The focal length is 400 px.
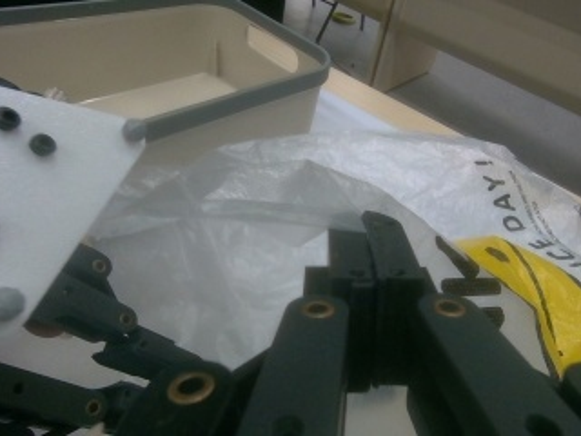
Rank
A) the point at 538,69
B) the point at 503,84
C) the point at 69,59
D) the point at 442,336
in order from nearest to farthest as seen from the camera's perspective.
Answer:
the point at 442,336 < the point at 69,59 < the point at 538,69 < the point at 503,84

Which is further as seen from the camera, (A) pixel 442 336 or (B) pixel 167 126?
(B) pixel 167 126

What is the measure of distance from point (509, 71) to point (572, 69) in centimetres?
20.7

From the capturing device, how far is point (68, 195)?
89 mm

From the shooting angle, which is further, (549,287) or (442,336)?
(549,287)

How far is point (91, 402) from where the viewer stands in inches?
5.56

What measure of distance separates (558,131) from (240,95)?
2133 mm

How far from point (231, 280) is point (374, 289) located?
19.3 centimetres

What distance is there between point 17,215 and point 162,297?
18.1 cm

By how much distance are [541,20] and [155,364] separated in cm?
157.1

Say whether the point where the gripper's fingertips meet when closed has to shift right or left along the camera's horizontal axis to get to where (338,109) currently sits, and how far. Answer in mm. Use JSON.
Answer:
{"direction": "right", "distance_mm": 38}

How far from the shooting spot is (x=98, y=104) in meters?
0.414

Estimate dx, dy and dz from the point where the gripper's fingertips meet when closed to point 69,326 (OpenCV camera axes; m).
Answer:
(-0.095, 0.031, 0.032)

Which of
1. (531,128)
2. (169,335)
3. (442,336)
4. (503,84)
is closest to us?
(442,336)

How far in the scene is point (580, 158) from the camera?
1.730 m

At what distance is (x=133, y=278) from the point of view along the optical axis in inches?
10.14

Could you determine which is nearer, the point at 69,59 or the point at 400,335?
the point at 400,335

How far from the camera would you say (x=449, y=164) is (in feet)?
0.863

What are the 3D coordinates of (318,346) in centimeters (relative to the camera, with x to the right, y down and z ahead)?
(0.4, 2.0, 6.0)

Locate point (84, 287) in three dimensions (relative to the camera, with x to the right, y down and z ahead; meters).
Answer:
(-0.072, 0.025, 0.145)

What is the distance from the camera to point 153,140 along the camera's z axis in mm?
269

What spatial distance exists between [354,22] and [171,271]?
254.8cm

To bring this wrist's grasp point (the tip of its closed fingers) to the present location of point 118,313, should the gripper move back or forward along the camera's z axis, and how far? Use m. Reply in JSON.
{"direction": "forward", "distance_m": 0.042}

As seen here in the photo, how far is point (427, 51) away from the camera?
200.1cm

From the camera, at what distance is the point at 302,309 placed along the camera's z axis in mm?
71

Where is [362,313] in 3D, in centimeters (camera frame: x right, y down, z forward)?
(1.4, 1.9, 7.8)

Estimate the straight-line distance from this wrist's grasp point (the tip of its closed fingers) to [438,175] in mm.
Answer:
174
